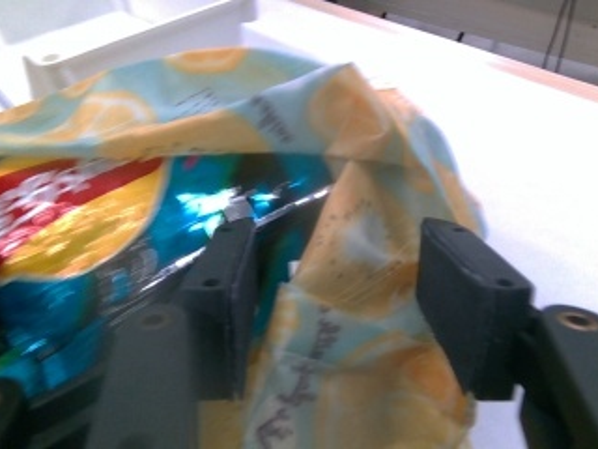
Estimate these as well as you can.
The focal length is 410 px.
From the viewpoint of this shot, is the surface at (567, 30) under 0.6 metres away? nope
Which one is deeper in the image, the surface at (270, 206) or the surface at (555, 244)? surface at (555, 244)
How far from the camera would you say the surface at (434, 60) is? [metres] 0.418
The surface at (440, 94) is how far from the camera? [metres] 0.374
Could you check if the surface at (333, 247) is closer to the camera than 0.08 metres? nope
